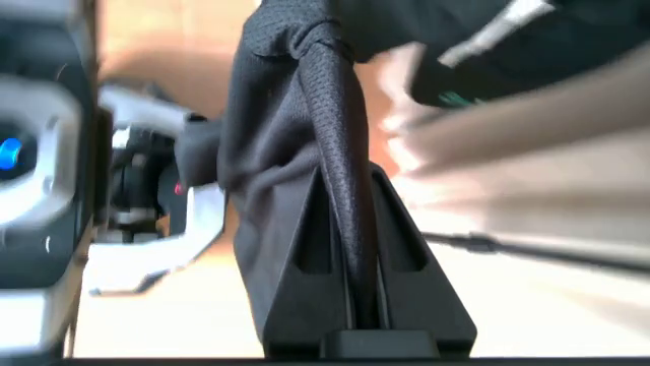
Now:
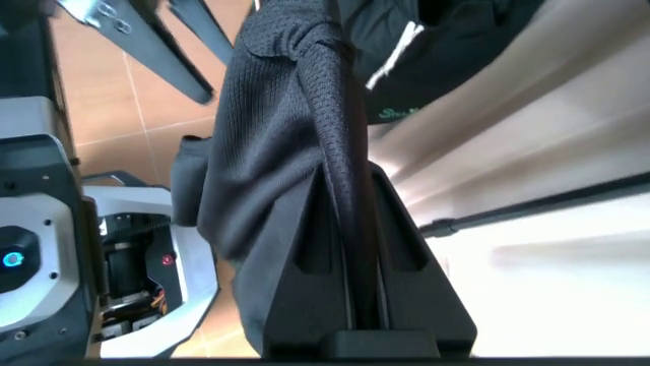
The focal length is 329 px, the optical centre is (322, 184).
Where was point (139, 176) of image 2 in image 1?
[174, 90]
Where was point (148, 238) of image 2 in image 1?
[167, 159]
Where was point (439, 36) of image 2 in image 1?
[556, 21]
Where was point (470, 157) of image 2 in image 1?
[525, 170]
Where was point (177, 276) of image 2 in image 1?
[186, 205]
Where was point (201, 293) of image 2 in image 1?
[205, 229]
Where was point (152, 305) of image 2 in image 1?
[156, 224]
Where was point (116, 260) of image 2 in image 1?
[130, 173]
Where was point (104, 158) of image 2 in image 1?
[141, 64]
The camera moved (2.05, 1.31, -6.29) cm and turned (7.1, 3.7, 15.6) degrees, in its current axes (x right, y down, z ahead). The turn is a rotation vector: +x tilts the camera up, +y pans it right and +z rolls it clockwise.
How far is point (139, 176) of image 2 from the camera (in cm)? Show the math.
In image 1: (174, 90)
Lens distortion: small
With the camera's turn undone = (174, 90) rotated by (-7.1, -3.7, -15.6) degrees = (136, 176)
Disparity in x = 136 − 139 = -3 px, too small to triangulate
Depth ≈ 112.6 cm
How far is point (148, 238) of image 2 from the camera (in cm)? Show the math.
In image 1: (167, 159)
Lens distortion: small
With the camera's turn undone = (167, 159) rotated by (-7.1, -3.7, -15.6) degrees = (144, 246)
Disparity in y = 246 − 238 = 8 px, too small to triangulate
Depth ≈ 92.7 cm
